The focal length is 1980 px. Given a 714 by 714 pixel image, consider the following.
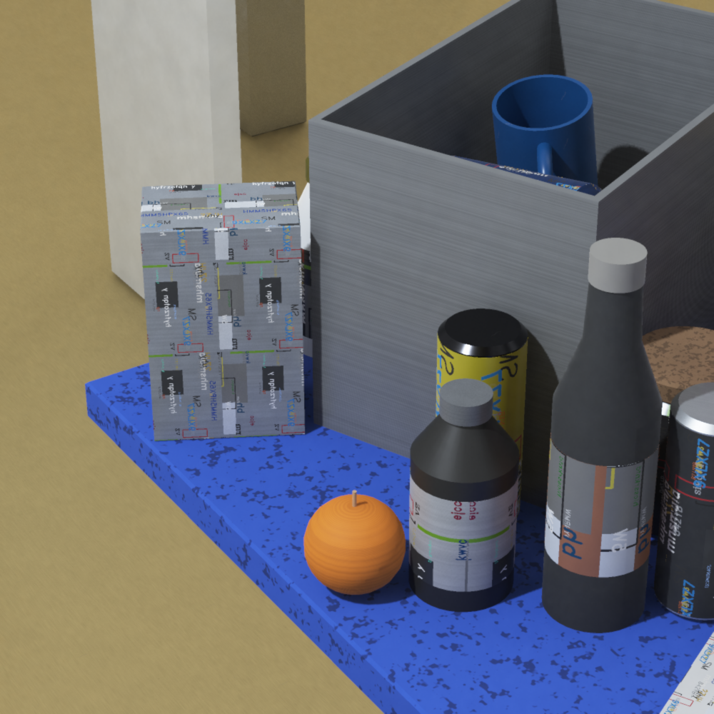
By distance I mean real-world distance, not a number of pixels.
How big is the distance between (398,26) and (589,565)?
3458 mm

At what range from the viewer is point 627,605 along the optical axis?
112.9 centimetres

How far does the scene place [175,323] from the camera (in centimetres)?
126.1

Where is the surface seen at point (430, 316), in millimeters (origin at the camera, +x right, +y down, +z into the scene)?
(46, -25, 1223)

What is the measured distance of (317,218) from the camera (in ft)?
4.075

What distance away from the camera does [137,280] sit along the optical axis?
3.386m

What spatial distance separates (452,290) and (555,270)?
0.078 m

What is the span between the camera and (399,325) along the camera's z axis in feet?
4.073

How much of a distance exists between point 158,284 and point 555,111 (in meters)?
0.317

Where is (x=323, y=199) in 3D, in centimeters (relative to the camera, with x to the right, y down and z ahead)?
(-2.1, -9.8, 123.2)

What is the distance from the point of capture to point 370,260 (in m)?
1.232

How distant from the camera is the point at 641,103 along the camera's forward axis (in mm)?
1419

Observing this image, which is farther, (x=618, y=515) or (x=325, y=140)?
(x=325, y=140)

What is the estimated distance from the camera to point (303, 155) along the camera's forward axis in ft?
12.738

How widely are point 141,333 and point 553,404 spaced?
225.5 cm

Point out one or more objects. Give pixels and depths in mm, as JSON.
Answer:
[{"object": "box", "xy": [223, 309], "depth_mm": 1258}, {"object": "mug", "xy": [545, 111], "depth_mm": 1375}]

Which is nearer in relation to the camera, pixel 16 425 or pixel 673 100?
pixel 673 100

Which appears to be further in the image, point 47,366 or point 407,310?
point 47,366
